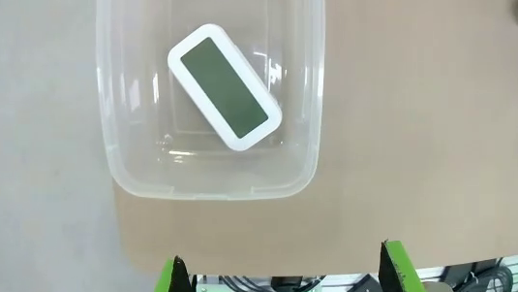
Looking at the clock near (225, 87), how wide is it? About 7.2cm
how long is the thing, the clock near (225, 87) About 13.7cm
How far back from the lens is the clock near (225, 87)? About 36.4cm
